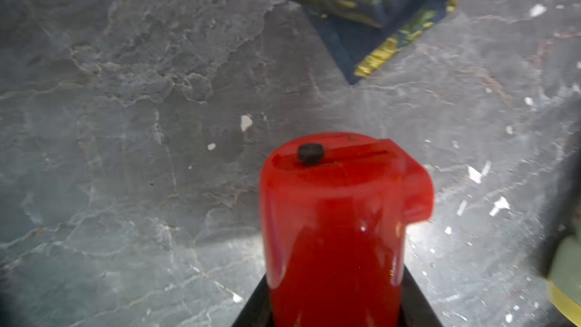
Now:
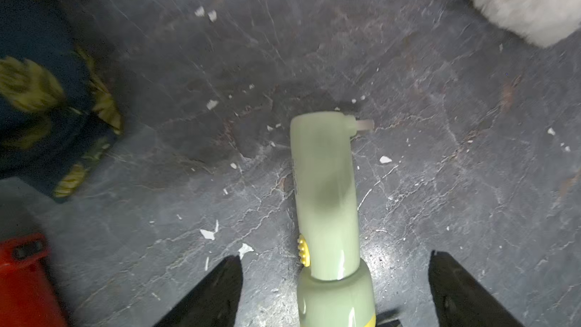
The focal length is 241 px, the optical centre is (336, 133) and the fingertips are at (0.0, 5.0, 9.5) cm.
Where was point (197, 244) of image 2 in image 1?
[460, 183]
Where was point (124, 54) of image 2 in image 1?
out of view
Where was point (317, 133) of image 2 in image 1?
out of view
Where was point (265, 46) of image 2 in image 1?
out of view
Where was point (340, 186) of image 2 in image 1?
out of view
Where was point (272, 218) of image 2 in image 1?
[541, 177]
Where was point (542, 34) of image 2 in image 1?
out of view
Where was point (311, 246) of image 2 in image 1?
out of view
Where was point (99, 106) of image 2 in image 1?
out of view
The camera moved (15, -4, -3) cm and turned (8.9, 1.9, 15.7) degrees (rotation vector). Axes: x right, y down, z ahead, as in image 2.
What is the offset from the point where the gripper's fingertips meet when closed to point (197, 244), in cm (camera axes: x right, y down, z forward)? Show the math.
In image 1: (460, 183)
Lens distortion: small
Corrected for the turn = (460, 183) rotated by (-8.9, -1.9, -15.7) degrees = (468, 186)
Parallax in x = 468 - 197 = 271 px
Pixels from centre = 468 - 336 = 132 px
Depth = (focal length · move right - pixels from centre · move ahead) / parallax = (241 · 15 - 132 · (-3)) / 271 = (3615 - (-396)) / 271 = 4011 / 271 = 14.8 cm
Right of the camera ≈ -8.6 cm
Down from the camera ≈ 6.4 cm
Offset = (right, down, depth) - fingertips = (-8.6, 6.4, 14.8) - (0.0, 5.0, 9.5) = (-8.6, 1.4, 5.3) cm
Would the fingertips close on that exact spot? no
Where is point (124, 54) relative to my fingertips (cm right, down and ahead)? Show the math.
In image 1: out of view, so can't triangulate
Depth ≈ 13.9 cm
Right of the camera ≈ -12.3 cm
Down from the camera ≈ -4.3 cm
Offset = (right, down, depth) - fingertips = (-12.3, -4.3, 13.9) - (0.0, 5.0, 9.5) = (-12.3, -9.3, 4.4) cm
Would the fingertips close on that exact spot? no
